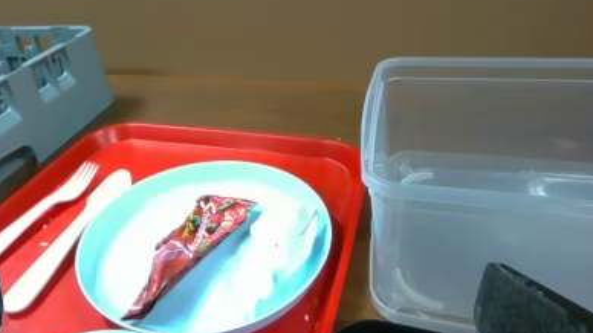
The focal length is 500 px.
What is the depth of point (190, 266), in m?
0.34
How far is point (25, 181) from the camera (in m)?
0.49
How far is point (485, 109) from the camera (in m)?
0.39
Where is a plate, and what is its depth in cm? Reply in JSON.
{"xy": [197, 316], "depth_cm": 31.3}
